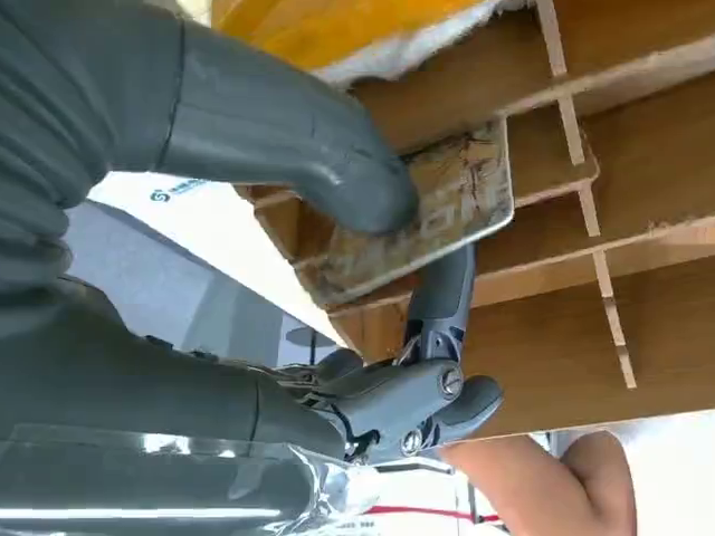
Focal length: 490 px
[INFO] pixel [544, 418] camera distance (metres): 0.201
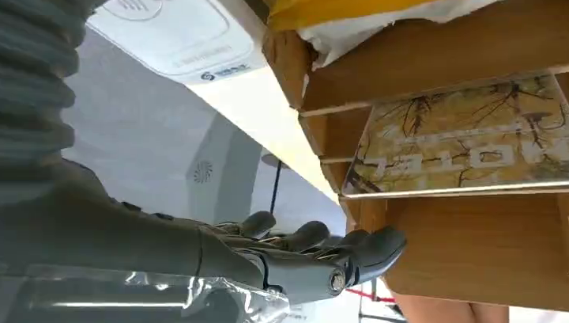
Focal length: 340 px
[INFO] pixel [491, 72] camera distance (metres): 0.101
